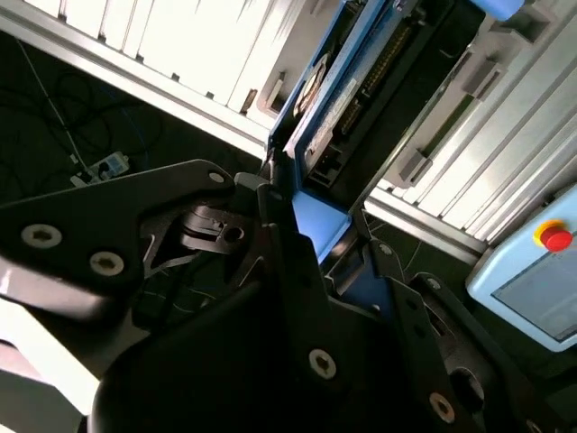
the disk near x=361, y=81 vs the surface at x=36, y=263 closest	The surface at x=36, y=263.
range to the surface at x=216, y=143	129.2cm.
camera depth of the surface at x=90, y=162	133.3cm.
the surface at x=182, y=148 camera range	130.2cm.
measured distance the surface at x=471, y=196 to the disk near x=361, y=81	38.5cm.
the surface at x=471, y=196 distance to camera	44.3cm.
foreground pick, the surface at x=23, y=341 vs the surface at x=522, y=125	The surface at x=23, y=341.
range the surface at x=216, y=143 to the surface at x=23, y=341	127.7cm.
